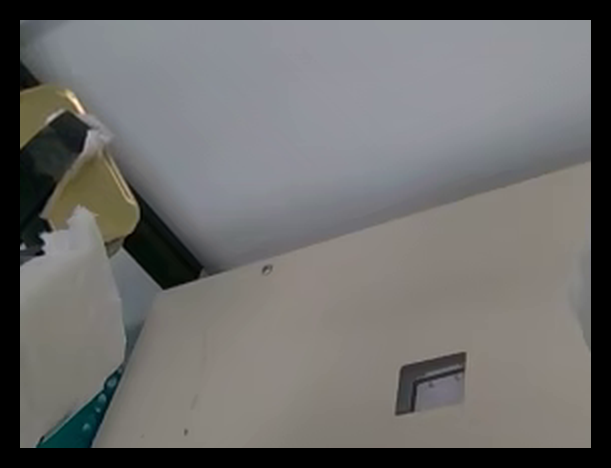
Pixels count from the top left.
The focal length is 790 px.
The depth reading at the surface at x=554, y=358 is 60 cm.
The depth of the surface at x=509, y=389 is 60 cm.
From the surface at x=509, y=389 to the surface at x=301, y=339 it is 24 cm.
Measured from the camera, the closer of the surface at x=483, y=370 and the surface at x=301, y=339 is the surface at x=483, y=370.
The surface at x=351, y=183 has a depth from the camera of 88 cm.
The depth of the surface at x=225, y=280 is 92 cm.
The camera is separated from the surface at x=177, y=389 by 83 cm.
